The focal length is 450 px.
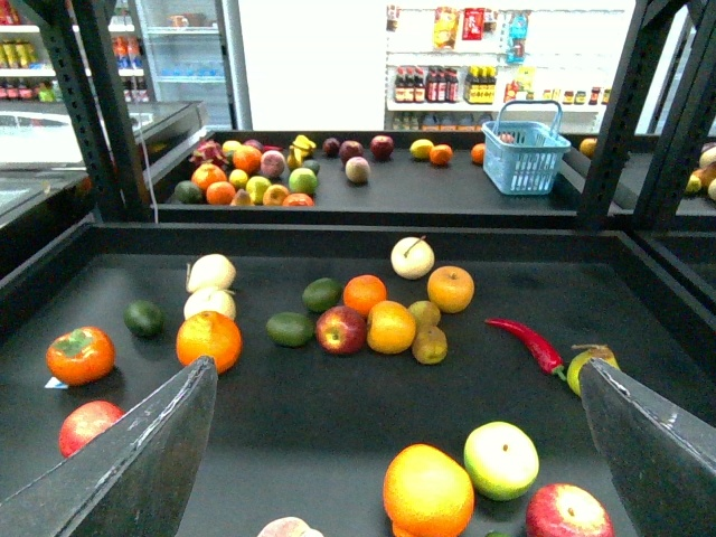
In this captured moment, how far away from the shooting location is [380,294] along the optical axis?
0.786 m

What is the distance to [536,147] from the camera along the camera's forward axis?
1.295m

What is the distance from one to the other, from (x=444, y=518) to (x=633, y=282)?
2.237 feet

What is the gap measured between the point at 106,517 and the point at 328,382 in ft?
2.042

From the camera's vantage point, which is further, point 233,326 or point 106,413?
point 233,326

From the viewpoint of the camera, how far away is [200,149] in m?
1.443

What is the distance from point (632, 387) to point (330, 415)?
57.0cm

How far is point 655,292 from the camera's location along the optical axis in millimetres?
821

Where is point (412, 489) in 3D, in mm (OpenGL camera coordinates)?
(55, -218, -449)

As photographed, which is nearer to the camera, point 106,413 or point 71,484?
point 71,484

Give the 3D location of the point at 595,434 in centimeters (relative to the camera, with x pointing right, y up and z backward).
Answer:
(5.0, -3.4, -9.4)

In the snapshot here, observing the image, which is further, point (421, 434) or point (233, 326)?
point (233, 326)

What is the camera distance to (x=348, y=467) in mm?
550

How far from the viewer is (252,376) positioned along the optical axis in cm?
68.2

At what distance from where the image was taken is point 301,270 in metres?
0.949

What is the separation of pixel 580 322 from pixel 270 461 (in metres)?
0.584

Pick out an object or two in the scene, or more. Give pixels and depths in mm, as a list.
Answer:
- black shelf [336,413]: 621 mm
- lemon [391,327]: 698 mm
- green-white apple [501,459]: 491 mm
- red apple [341,329]: 694 mm

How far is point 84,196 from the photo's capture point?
0.996 metres
